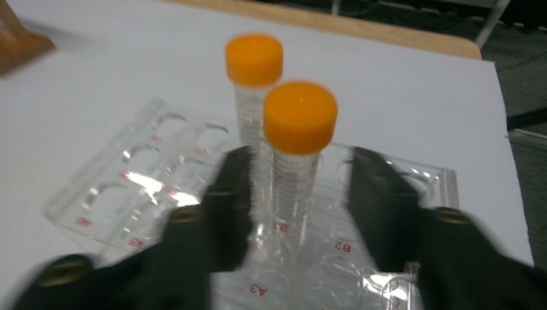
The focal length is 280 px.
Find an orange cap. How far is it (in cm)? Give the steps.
Position in the image: (301, 106)
Edges: (300, 82), (300, 154)
Span in the image = 154 - 82 = 72 px
True span ~ 2.1 cm
Distance = focal length * true span / span in the image = 280 * 2.1 / 72 = 8.2 cm
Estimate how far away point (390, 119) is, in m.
0.25
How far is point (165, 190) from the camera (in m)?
0.20
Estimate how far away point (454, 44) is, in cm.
37.5
